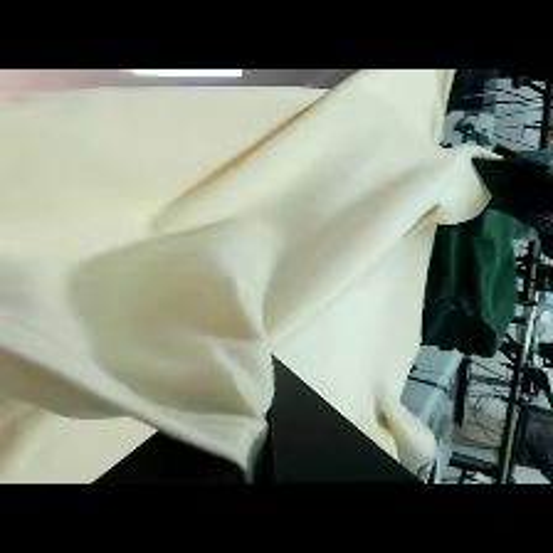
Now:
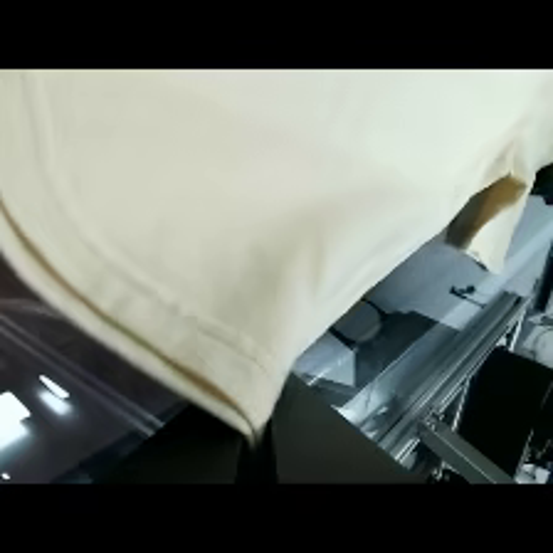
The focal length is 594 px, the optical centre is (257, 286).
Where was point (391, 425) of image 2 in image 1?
out of view
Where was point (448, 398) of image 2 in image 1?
out of view
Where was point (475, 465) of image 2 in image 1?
out of view
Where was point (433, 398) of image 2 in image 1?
out of view
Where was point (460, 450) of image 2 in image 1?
out of view
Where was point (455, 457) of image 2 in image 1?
out of view
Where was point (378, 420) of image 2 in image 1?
out of view
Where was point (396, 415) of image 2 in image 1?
out of view
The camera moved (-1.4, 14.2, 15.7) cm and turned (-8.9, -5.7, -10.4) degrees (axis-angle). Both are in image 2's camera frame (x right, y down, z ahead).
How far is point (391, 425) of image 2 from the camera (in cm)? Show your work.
Match in image 1: out of view, so can't triangulate
Estimated depth ~ 51.8 cm
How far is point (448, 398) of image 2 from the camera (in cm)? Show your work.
Match in image 1: out of view, so can't triangulate
Estimated depth ~ 57.9 cm
